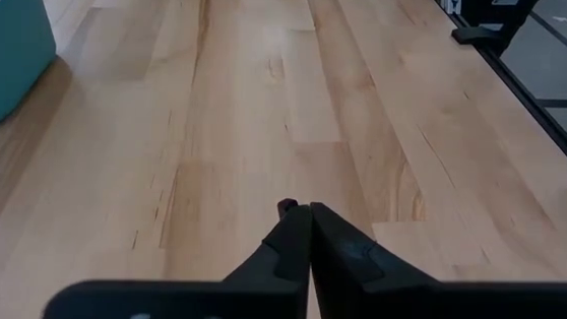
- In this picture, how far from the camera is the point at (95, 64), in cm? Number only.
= 33.7
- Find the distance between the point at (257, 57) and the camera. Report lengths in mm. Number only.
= 364
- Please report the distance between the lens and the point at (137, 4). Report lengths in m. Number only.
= 0.430
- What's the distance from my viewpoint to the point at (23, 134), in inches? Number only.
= 10.5
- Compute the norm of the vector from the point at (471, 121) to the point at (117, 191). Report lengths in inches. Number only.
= 12.5
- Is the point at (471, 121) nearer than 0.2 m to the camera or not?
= no
